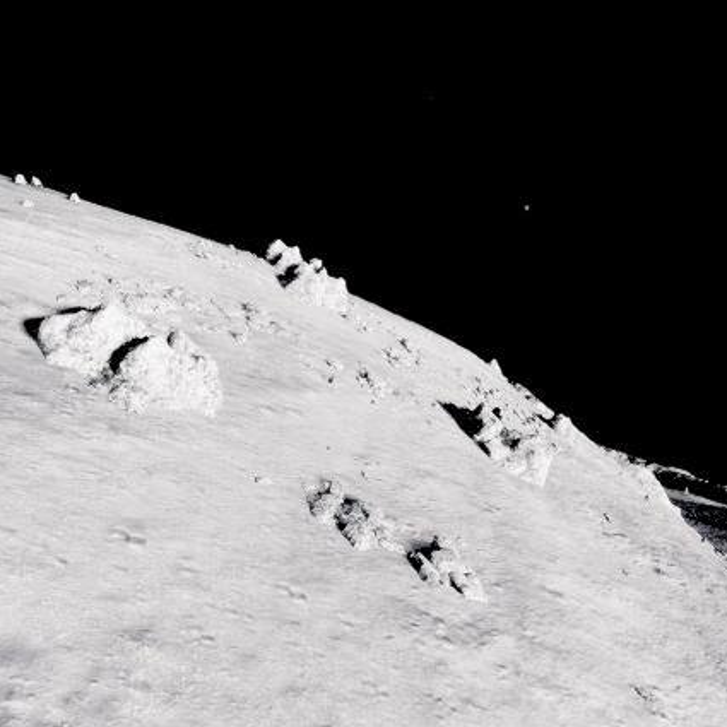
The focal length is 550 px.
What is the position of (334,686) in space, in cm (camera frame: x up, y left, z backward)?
(-701, 60, -1287)

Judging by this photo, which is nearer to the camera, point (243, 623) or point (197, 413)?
point (243, 623)

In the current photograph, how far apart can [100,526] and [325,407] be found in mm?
15990

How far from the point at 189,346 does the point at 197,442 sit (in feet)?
14.4

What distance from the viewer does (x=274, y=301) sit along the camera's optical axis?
42.5 metres

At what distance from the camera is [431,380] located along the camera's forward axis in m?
46.7

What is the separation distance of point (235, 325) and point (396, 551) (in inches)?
748

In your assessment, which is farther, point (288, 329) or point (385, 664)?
point (288, 329)

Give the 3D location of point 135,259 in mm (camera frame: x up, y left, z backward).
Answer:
(7079, 15093, -36460)

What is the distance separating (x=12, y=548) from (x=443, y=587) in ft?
41.7

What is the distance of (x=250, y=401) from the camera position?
25577 mm

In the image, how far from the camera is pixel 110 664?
10.8 m

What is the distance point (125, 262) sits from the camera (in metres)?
35.0

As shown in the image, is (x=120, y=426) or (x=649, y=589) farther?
(x=649, y=589)

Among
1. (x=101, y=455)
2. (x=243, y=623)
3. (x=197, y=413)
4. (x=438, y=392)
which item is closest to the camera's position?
(x=243, y=623)

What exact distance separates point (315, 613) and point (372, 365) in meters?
27.1

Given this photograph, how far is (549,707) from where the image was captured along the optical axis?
1603cm

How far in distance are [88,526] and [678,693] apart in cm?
2026

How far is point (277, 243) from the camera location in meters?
52.7

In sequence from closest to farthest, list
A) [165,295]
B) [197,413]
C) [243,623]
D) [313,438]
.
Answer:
[243,623]
[197,413]
[313,438]
[165,295]

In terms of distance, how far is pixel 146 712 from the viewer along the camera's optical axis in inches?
405

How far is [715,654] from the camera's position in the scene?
81.2ft

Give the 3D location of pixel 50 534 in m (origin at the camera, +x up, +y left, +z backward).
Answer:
(-3.77, 7.02, -13.07)
